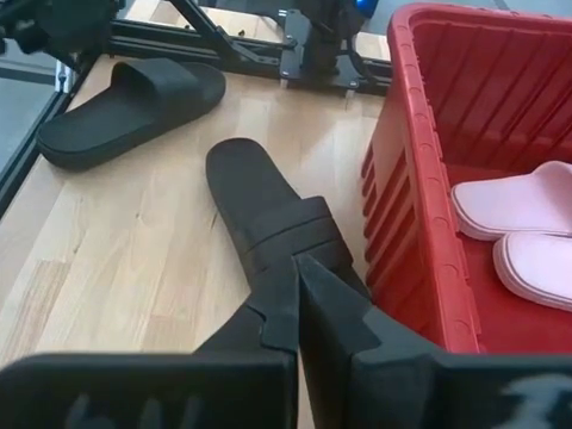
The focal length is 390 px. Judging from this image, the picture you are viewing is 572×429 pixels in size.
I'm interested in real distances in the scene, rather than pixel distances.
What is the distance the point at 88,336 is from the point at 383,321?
37.1 cm

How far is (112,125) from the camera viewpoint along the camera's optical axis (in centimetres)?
48.4

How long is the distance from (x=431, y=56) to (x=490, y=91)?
8.9cm

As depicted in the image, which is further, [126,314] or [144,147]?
[144,147]

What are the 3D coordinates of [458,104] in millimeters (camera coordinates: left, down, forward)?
(-208, -134, 482)

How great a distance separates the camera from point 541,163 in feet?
1.77

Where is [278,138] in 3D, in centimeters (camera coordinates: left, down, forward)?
(1.2, -10.9, 56.1)

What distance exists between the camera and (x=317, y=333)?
0.09 m

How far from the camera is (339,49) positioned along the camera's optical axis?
0.61 m

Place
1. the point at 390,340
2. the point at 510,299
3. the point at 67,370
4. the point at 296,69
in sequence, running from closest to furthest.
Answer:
1. the point at 67,370
2. the point at 390,340
3. the point at 510,299
4. the point at 296,69

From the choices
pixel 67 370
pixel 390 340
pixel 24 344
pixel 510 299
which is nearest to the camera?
pixel 67 370

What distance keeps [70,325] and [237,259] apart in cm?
18.0

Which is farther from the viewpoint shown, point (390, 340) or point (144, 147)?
point (144, 147)

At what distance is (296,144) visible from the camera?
560 millimetres

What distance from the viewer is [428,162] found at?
0.27 m

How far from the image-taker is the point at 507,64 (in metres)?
0.44

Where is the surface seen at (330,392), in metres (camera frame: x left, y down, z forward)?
(-0.009, 0.036, 0.079)

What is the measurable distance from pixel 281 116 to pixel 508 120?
11.79 inches

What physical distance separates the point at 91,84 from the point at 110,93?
84mm

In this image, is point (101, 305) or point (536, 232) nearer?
point (101, 305)

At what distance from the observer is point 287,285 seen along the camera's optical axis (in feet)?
0.28

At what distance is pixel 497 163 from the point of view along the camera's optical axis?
1.783 feet

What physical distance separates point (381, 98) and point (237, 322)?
25.61 inches
